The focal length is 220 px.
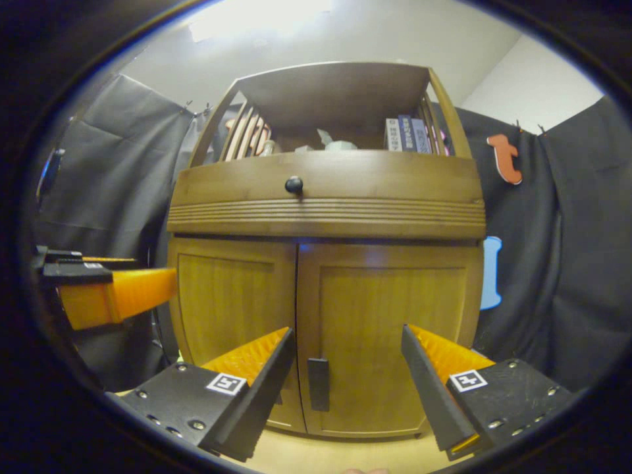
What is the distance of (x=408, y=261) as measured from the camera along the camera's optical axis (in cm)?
25.8

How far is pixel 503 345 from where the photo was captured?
0.568 m

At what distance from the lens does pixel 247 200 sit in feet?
1.004

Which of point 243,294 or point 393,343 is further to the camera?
point 243,294

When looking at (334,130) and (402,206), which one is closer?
(402,206)

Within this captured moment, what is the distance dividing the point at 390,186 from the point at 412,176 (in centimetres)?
3.8

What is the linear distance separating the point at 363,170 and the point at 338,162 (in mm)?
38

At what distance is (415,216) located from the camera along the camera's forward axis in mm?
249

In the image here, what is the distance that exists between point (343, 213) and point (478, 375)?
0.246m

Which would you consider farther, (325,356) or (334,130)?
(334,130)

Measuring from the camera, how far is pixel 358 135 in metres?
0.642

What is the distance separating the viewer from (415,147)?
44.5 cm

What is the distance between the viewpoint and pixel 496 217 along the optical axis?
22.54 inches

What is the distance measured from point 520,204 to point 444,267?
73.3 centimetres

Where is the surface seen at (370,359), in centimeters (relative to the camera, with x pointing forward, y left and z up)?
(25.5, -7.4, -20.6)

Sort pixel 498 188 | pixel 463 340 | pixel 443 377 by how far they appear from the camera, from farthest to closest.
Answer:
pixel 498 188 > pixel 463 340 > pixel 443 377

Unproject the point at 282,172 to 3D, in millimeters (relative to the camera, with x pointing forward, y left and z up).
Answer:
(303, 53, 109)

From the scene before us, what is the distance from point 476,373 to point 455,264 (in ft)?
0.738

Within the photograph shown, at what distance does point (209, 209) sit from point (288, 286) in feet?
0.628

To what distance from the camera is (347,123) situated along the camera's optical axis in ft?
2.143

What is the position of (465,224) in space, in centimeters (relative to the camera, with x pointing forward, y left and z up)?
(23.2, -20.0, 2.0)

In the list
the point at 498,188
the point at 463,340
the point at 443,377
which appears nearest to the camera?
the point at 443,377

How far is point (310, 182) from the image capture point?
11.41 inches
